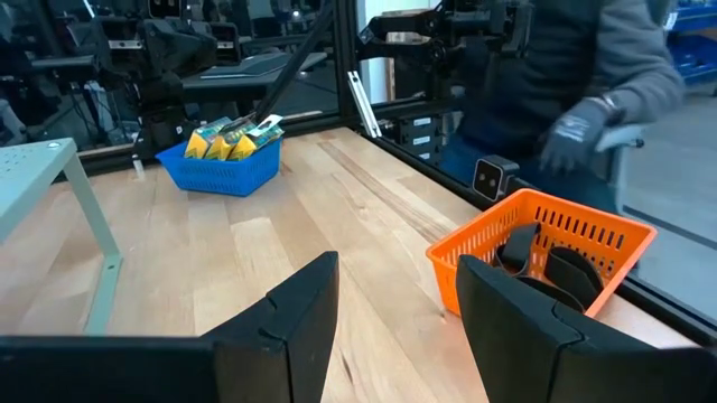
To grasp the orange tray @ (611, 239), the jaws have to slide right.
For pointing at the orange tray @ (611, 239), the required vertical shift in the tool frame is down.
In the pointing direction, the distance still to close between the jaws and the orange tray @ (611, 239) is 8 in.
